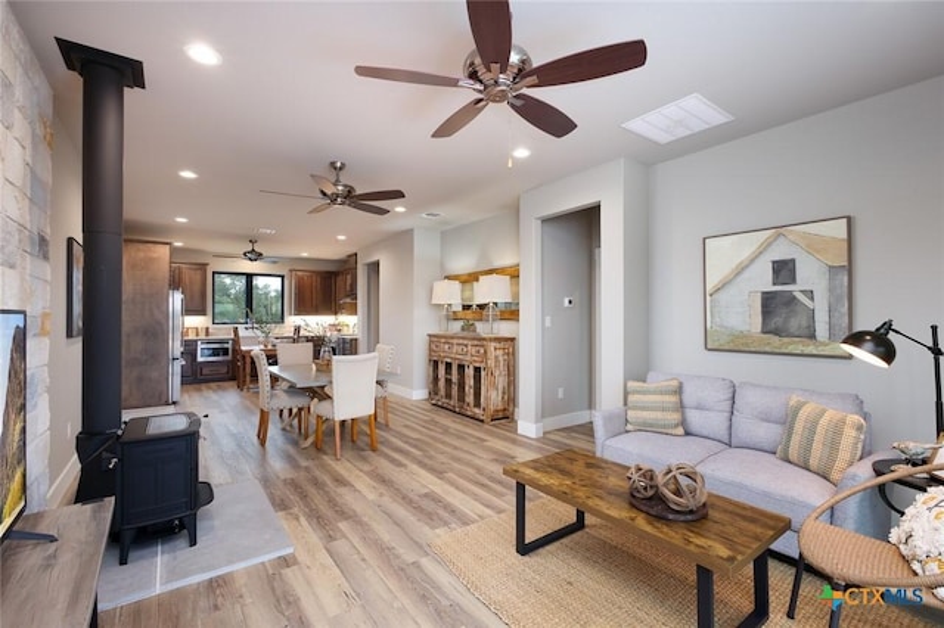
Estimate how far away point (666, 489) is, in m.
1.85
